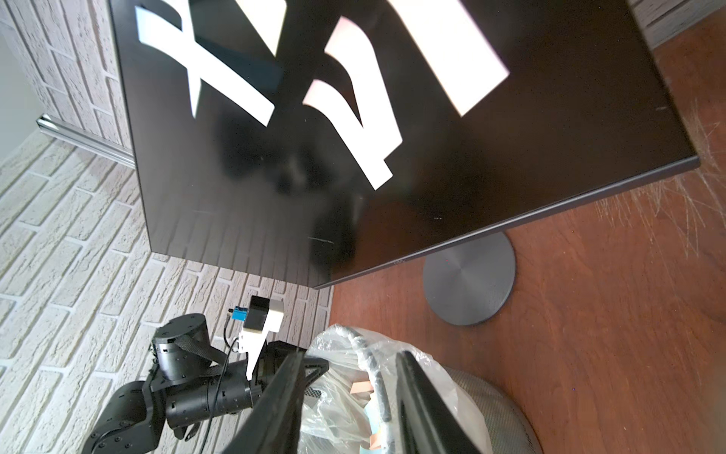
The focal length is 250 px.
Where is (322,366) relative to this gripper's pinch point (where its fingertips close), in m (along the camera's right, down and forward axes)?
(-0.042, 0.139, 0.267)

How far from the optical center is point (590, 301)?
0.320 meters

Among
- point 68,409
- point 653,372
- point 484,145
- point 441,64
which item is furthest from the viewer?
point 68,409

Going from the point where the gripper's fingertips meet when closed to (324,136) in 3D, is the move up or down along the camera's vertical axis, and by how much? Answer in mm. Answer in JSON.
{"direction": "up", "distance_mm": 112}

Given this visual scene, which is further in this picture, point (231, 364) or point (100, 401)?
point (100, 401)

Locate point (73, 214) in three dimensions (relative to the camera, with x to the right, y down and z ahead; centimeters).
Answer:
(-75.8, -2.1, 69.3)

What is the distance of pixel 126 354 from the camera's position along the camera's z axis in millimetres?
656

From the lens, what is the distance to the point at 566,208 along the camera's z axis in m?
0.237

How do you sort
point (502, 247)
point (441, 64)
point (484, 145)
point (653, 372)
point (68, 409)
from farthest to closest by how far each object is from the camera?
point (68, 409), point (502, 247), point (653, 372), point (484, 145), point (441, 64)

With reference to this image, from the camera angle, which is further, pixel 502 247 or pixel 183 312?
pixel 183 312

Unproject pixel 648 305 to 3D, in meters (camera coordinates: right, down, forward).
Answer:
(0.326, 0.084, 0.278)

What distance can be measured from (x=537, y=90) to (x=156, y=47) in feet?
0.715

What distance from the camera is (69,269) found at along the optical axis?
65.2 cm

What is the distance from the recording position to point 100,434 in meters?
0.281

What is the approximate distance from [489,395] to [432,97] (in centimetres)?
37.0

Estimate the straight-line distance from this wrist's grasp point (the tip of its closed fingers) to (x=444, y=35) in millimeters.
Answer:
148

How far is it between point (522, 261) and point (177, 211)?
19.89 inches

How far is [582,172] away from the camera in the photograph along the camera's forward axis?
0.195 m

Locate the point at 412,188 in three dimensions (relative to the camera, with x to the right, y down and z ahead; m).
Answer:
(0.057, -0.030, 0.237)

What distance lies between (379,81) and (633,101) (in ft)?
0.473

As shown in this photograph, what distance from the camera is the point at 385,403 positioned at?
0.696 feet

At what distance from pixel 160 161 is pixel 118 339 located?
68.5cm

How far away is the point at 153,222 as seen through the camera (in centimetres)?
35.7

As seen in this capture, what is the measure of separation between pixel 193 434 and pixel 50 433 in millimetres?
502

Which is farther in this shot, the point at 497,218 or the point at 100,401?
the point at 100,401

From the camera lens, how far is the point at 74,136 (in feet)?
2.384

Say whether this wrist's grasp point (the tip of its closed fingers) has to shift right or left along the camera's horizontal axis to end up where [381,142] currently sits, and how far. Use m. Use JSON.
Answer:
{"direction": "right", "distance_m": 0.022}
